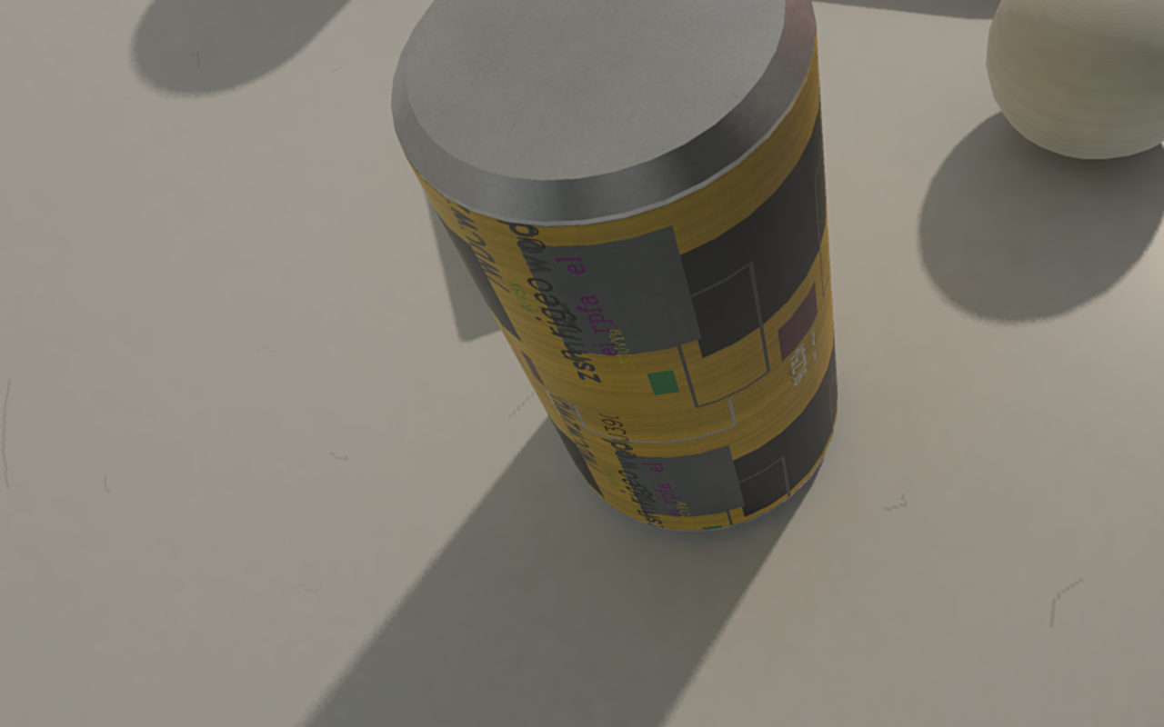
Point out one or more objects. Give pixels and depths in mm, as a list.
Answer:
- can [643, 232]: 147 mm

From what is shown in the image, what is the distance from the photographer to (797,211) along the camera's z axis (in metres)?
0.164

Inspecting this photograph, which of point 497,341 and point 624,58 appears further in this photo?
point 497,341

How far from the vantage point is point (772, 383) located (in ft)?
0.637

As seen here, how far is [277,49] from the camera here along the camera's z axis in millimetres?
371

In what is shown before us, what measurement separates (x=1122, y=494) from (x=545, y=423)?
132 mm

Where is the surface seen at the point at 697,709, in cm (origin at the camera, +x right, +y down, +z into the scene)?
(2.5, 7.3, 22.3)

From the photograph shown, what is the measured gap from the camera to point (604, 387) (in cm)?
18.5

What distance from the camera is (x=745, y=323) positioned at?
174 mm

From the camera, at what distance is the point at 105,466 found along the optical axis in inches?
11.54

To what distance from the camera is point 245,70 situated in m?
0.370

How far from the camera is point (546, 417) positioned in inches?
10.55

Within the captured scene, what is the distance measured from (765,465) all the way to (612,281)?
7.8cm

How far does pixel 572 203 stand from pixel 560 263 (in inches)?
0.49

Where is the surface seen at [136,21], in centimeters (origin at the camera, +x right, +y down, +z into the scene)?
(-16.9, -13.0, 40.0)

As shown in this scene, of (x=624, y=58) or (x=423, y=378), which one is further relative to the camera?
(x=423, y=378)

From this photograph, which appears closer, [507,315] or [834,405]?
[507,315]

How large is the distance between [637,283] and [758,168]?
0.080 feet
